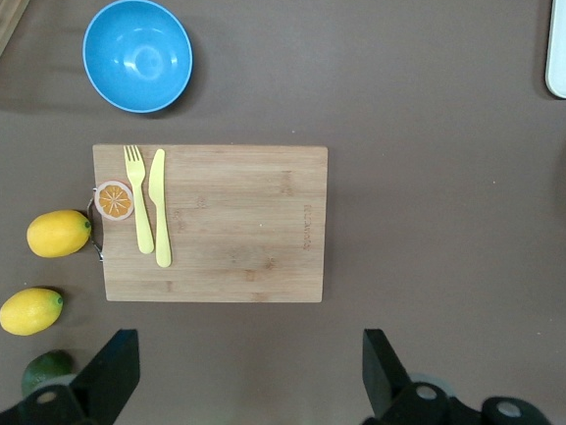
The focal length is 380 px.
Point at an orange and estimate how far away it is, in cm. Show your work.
Pixel: (112, 196)
Edge pixels: (113, 181), (113, 220)
Apparent size = 220 − 181 = 39 px
True size ≈ 5.7 cm
Distance = focal length × true size ÷ apparent size = 380 × 5.7 ÷ 39 = 55.5 cm
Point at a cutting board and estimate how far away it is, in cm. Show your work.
Pixel: (245, 204)
Edge pixels: (102, 222), (324, 224)
Apparent size = √((324 − 102)² + (224 − 222)²) = 222 px
True size ≈ 32.2 cm
Distance = focal length × true size ÷ apparent size = 380 × 32.2 ÷ 222 = 55.1 cm
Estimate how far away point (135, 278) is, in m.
0.57
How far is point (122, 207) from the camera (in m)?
0.54
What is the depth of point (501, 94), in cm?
53.3
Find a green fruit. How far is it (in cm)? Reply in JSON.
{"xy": [51, 365], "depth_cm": 56.5}
